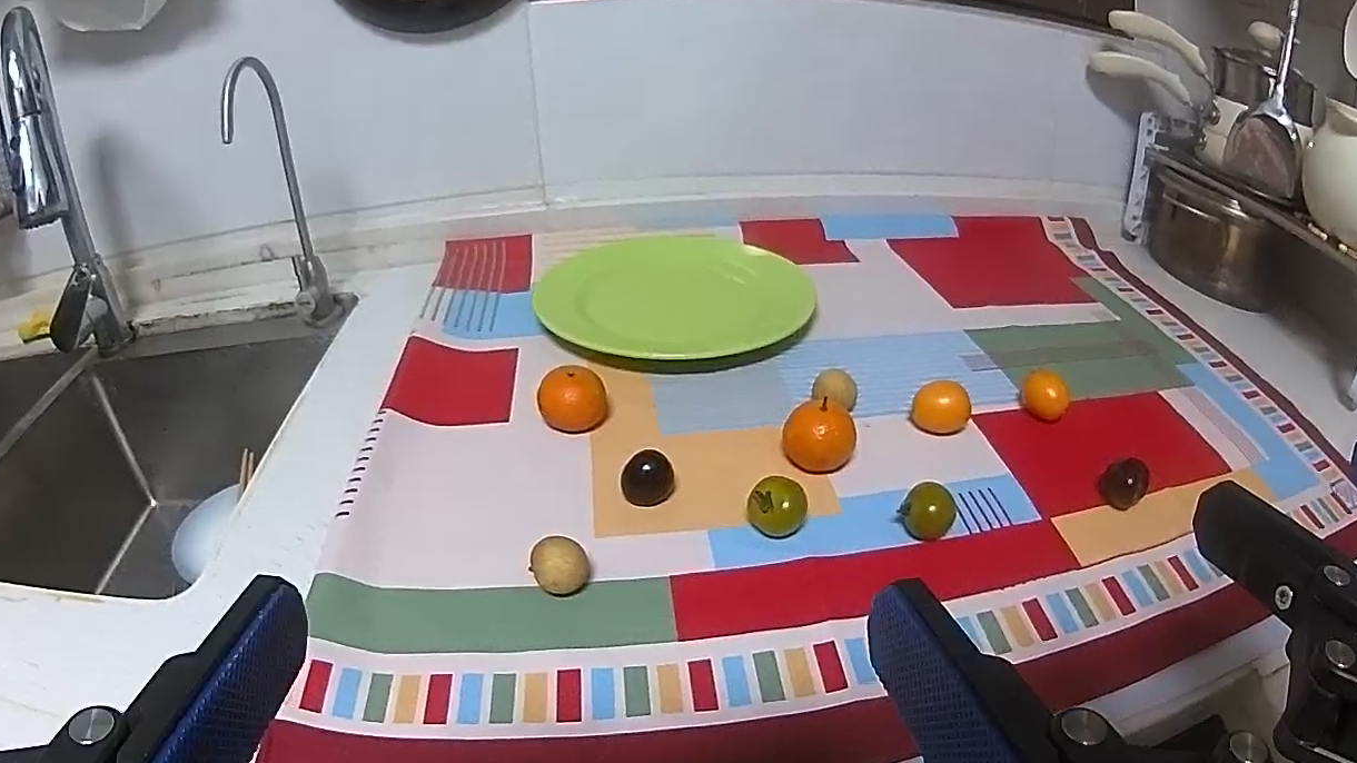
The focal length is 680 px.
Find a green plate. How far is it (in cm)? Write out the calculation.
Location: (653, 298)
Edge pixels: (533, 298), (815, 298)
Size in the image = 815 - 533 = 282 px
Actual size ~ 21.7 cm
Distance from the camera = focal length * actual size / size in the image = 680 * 21.7 / 282 = 52.3 cm
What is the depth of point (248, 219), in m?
0.655
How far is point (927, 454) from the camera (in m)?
0.356
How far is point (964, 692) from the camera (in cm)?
7.3
